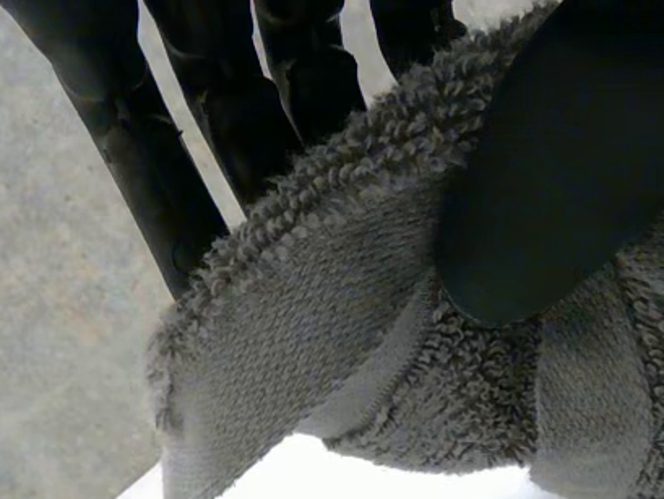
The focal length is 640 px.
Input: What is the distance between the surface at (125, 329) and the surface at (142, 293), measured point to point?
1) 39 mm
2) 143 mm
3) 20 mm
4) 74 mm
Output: 1
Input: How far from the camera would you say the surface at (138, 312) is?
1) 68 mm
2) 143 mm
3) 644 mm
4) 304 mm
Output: 3
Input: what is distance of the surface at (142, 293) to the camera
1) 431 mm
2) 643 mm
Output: 2
